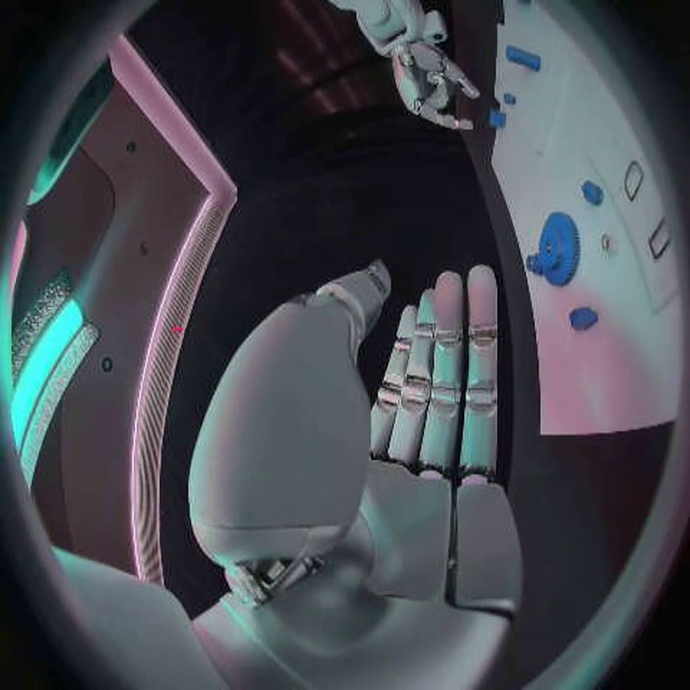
Is it more than 60 centimetres from the camera to the point at <193, 265>? Answer yes or no. Yes.
Is it more than 69 centimetres from the camera to the point at <183, 296>? Answer yes or no. Yes.
Is it more than 200 centimetres from the camera to the point at <206, 236>? Answer yes or no. No.
Is it more than 50 centimetres from the camera to the point at <183, 345>? Answer yes or no. Yes.
Is it more than 57 centimetres from the camera to the point at <190, 286>? Answer yes or no. Yes.
how far between the point at <206, 236> and the point at <183, 345> Around 70.2 centimetres.
